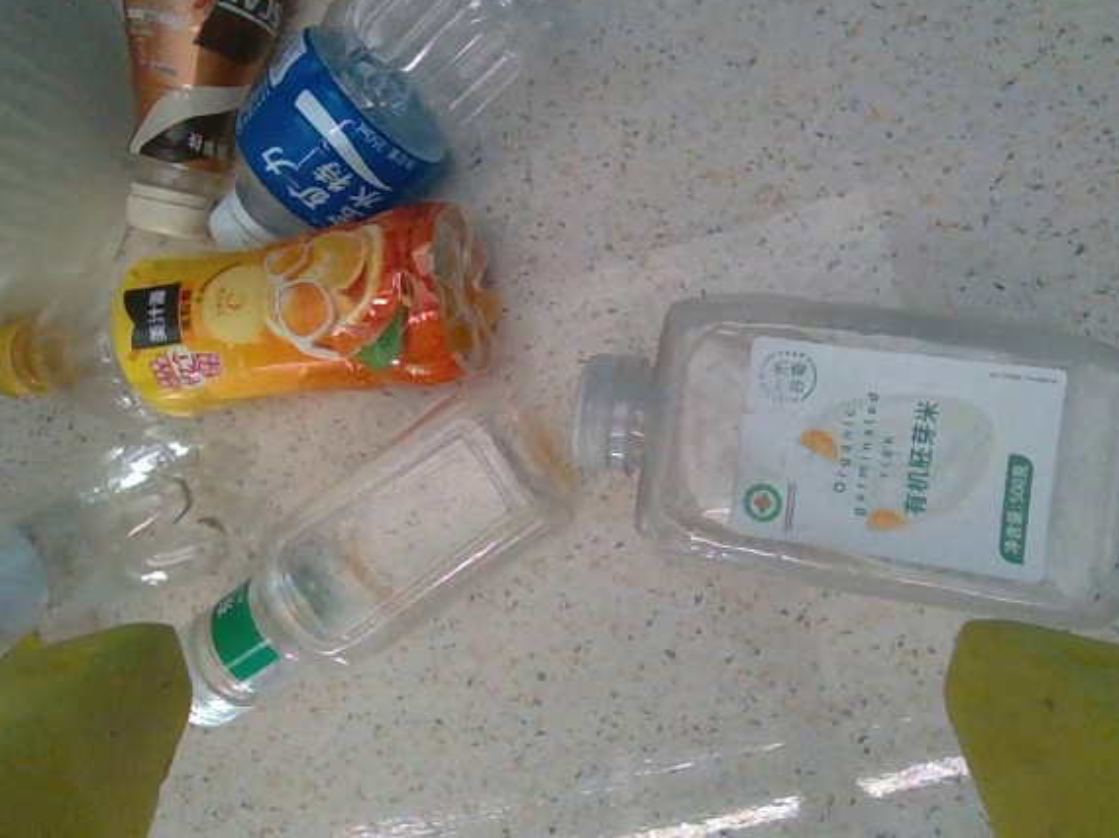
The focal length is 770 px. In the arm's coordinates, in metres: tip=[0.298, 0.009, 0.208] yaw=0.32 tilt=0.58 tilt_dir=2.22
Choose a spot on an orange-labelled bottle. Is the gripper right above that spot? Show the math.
Orange-labelled bottle: at (295, 318)
Spot straight below the gripper: (660, 529)
Offset right in the picture ≈ -0.120 m
Offset up in the picture ≈ 0.068 m
Picture right, in the arm's axes = (cos(yaw), sin(yaw)) = (cos(0.32), sin(0.32)) = (0.949, 0.315)
Picture up, in the arm's axes = (-sin(yaw), cos(yaw)) = (-0.315, 0.949)
Move = offset right × picture right + offset up × picture up = -0.120 × (0.949, 0.315) + 0.068 × (-0.315, 0.949) = (-0.135, 0.027) m
Target = tip + move = (0.298, 0.009) + (-0.135, 0.027) = (0.163, 0.036) m
Distance to move = √((-0.135)² + 0.027²) = 0.138 m
Lined up (within 0.02 m)? 0.138 ≥ 0.02, so no
